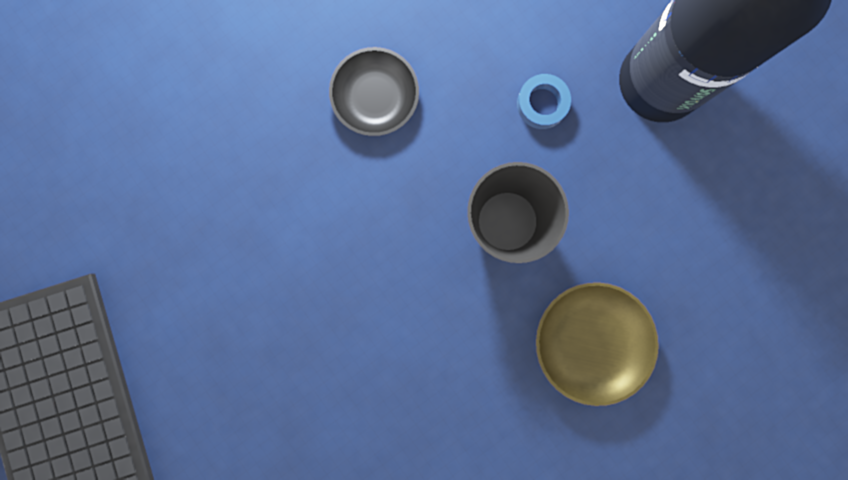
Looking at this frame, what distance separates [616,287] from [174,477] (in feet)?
1.534

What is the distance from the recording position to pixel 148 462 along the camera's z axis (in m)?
0.705

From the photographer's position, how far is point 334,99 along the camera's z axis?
720mm

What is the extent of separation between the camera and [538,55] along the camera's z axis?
2.423 ft

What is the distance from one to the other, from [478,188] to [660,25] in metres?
0.205

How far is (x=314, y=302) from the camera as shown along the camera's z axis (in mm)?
720

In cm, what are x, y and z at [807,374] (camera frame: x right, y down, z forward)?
(37.8, 13.3, 71.5)

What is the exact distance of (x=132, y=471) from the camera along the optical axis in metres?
0.691

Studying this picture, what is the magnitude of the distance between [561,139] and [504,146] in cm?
5.8

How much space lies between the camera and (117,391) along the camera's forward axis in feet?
2.296

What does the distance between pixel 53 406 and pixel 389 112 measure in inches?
17.03

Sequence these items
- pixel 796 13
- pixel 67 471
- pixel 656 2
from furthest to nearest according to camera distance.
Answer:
pixel 656 2
pixel 67 471
pixel 796 13

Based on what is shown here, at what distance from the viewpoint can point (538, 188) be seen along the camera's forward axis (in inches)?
26.75

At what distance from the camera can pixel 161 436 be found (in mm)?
710

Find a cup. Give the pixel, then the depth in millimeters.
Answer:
(518, 212), 723 millimeters

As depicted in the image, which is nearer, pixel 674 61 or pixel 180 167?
pixel 674 61

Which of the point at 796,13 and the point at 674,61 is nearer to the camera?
the point at 796,13

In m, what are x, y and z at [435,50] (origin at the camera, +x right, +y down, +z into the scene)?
(0.012, -0.193, 0.739)
